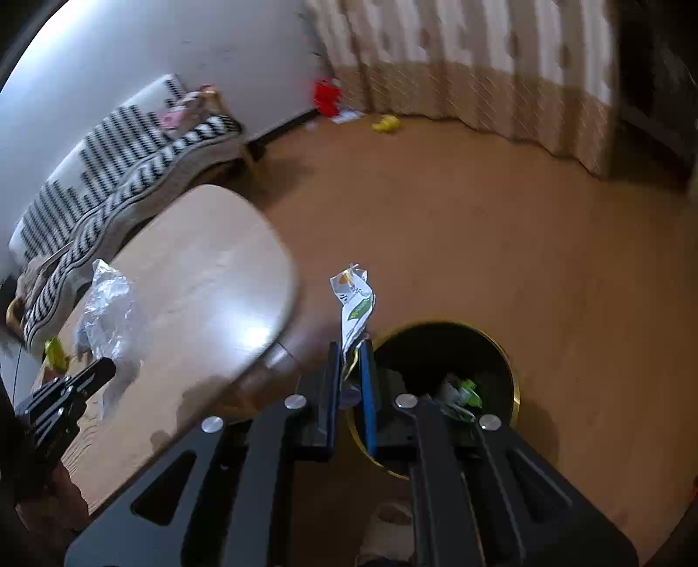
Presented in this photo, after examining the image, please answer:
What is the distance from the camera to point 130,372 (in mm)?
245

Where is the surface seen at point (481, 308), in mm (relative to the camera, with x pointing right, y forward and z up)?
(358, 665, -62)

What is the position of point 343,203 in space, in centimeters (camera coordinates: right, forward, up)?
(-2.9, 109.6, 34.7)

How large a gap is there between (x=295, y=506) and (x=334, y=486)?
11.8 centimetres

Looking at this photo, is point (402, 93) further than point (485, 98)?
Yes

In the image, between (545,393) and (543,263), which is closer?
(545,393)

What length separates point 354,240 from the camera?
3.079ft

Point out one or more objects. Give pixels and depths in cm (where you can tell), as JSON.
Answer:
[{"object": "round black bin", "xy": [440, 349], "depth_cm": 45.9}, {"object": "striped sofa", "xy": [118, 175]}]

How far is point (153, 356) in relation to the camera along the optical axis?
250mm

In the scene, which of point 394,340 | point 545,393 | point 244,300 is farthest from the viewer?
point 545,393

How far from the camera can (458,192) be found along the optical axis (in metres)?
0.972

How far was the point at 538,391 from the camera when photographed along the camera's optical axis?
48.9 cm

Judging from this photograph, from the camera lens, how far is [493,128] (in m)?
1.198

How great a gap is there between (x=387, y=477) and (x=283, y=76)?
2461mm

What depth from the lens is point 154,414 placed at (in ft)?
0.663

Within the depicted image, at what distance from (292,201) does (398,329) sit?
3.266 feet

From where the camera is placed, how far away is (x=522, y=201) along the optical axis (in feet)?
2.832

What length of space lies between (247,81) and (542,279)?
7.143ft
